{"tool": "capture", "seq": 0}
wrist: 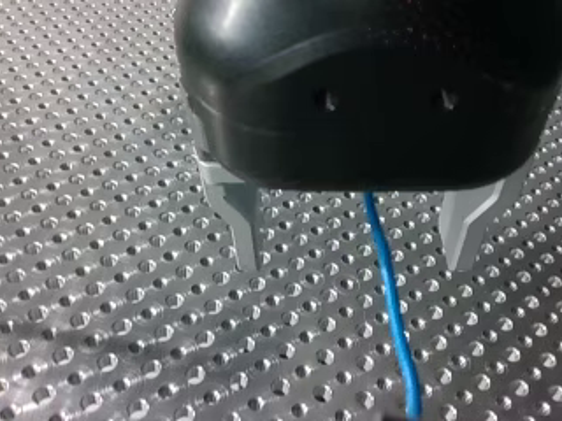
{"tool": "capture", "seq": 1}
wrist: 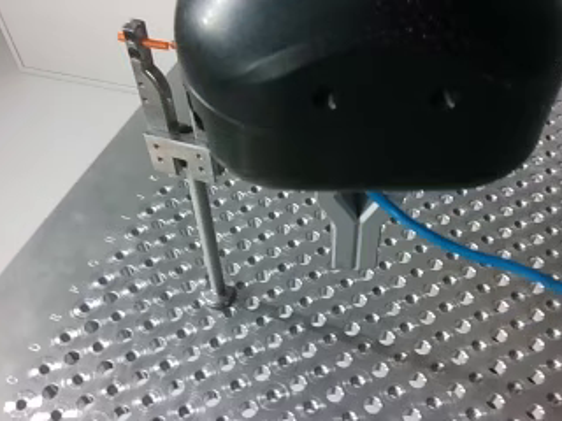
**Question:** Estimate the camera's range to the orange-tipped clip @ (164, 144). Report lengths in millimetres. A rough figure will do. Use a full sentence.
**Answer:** The scene depth at the orange-tipped clip @ (164, 144) is 228 millimetres.

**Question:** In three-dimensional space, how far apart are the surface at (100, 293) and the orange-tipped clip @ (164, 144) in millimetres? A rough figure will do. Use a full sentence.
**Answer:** The estimated distance from the orange-tipped clip @ (164, 144) to the surface at (100, 293) is 135 millimetres.

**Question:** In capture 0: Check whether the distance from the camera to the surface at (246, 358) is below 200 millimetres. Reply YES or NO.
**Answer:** NO.

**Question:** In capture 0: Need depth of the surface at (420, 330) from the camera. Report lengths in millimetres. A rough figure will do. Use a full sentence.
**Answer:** Relative to the camera, the surface at (420, 330) sits at a depth of 281 millimetres.

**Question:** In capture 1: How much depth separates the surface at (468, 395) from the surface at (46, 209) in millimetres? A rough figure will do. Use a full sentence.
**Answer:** The distance from the camera to the surface at (46, 209) minus the distance to the surface at (468, 395) comes out to 1054 millimetres.

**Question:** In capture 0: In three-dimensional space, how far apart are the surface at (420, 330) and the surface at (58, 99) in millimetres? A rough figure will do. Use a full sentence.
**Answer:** A straight line from the surface at (420, 330) to the surface at (58, 99) would be 302 millimetres long.

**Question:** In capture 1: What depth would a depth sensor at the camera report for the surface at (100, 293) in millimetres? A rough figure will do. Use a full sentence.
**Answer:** The distance between the lens and the surface at (100, 293) is 322 millimetres.

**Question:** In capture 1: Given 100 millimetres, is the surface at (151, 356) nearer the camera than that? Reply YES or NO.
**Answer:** NO.

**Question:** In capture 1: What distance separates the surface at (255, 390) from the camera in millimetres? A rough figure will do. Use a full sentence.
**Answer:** The surface at (255, 390) has a depth from the camera of 278 millimetres.

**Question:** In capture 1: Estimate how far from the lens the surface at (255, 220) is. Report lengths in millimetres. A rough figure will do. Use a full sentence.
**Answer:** Looking through the camera, the surface at (255, 220) is about 361 millimetres away.

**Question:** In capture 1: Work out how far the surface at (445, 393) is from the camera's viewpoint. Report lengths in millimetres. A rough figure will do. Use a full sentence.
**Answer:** The surface at (445, 393) appears at a camera distance of 273 millimetres.

